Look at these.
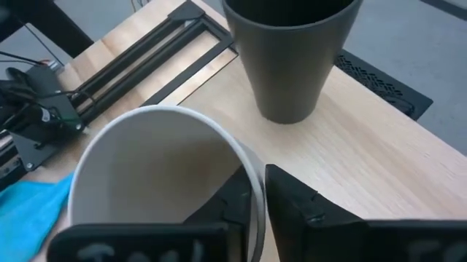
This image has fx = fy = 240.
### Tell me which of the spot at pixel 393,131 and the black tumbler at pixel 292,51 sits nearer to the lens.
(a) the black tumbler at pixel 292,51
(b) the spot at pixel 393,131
a

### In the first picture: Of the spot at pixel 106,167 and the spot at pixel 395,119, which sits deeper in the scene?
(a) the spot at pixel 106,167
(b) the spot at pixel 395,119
b

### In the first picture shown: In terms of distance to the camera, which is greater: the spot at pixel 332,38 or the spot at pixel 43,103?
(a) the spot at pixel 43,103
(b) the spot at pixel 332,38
a

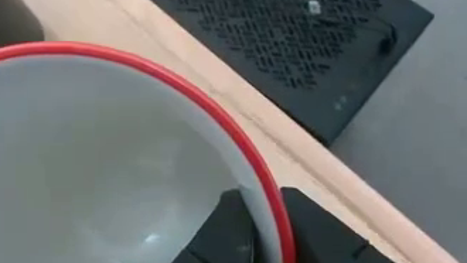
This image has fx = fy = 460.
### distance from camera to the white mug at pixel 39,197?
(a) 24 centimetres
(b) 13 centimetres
b

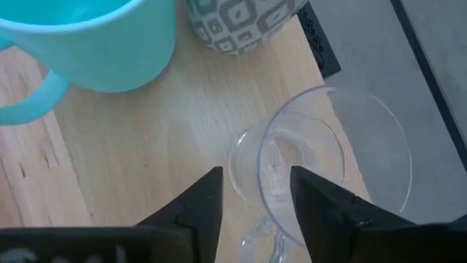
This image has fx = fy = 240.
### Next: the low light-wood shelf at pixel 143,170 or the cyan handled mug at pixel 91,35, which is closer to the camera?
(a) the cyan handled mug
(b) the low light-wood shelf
a

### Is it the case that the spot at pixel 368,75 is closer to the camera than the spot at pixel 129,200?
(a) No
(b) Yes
a

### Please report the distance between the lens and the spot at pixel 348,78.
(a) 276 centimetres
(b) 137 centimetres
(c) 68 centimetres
b

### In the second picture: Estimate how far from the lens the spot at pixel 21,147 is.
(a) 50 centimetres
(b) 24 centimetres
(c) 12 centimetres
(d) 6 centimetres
c

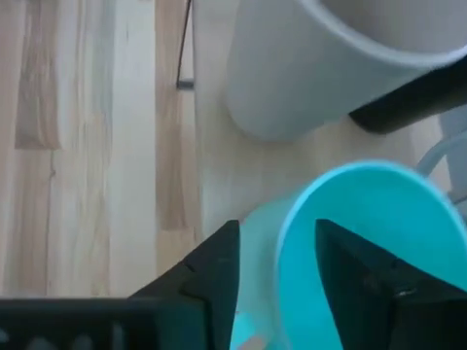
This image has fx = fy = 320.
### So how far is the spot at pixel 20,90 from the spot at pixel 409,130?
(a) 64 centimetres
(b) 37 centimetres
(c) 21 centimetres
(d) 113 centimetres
b

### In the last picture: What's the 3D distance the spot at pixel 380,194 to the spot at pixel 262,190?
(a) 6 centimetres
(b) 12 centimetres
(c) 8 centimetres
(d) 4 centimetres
c

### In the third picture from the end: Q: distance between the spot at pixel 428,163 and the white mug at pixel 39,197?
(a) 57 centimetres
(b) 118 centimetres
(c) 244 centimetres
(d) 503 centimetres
b

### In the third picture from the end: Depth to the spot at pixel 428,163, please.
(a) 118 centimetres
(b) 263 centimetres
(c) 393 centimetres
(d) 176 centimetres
a

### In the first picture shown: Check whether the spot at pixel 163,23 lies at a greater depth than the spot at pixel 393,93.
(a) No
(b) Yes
a

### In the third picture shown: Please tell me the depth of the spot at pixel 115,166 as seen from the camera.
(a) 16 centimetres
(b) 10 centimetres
a

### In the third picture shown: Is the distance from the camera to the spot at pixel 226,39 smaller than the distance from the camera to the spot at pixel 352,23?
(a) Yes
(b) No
a

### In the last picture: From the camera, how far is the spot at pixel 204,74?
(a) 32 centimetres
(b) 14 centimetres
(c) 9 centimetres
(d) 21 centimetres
d

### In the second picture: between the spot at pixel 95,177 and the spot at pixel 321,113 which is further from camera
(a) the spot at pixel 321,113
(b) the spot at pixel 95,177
a

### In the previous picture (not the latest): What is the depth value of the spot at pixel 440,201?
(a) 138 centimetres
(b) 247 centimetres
a

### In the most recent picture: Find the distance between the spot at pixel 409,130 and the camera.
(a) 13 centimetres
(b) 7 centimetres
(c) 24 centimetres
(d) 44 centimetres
c

